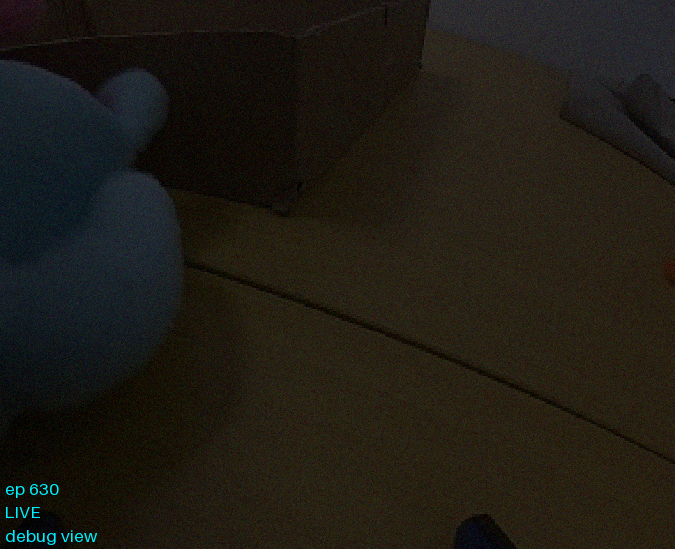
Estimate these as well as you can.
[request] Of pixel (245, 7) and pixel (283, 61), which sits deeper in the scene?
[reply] Probably pixel (245, 7).
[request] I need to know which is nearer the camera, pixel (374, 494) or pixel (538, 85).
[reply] Pixel (374, 494).
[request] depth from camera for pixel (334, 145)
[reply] It's about 26.0cm away.
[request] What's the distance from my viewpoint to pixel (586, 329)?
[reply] It's about 19.9cm away.
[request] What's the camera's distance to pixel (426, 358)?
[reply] Estimated at 17.0cm.
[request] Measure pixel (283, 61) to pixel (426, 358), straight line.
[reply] I'd say 13.2cm.
